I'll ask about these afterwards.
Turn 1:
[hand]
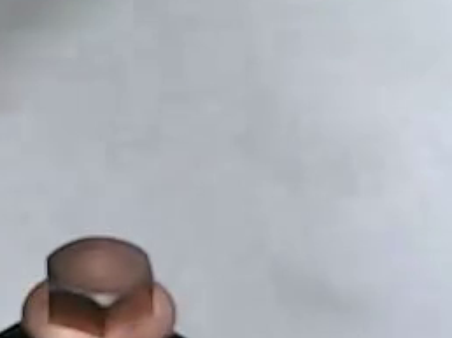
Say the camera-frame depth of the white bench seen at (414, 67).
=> Depth: 198 millimeters.
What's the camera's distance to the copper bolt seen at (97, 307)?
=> Depth: 113 millimeters.
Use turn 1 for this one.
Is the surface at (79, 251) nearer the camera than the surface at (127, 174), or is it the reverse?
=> The surface at (79, 251) is the nearer one.
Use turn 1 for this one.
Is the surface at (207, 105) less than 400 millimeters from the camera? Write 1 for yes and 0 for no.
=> 1
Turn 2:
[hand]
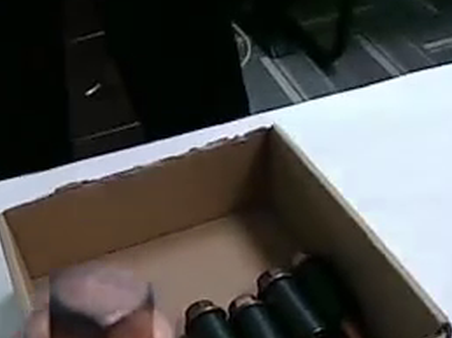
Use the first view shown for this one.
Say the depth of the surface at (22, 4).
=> About 194 millimeters from the camera.
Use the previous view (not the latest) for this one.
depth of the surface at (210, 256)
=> 204 millimeters from the camera.
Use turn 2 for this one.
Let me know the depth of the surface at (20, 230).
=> 397 millimeters or so.
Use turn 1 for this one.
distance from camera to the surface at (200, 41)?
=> Its depth is about 196 millimeters.
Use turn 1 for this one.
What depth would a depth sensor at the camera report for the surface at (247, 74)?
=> Somewhere near 198 millimeters.
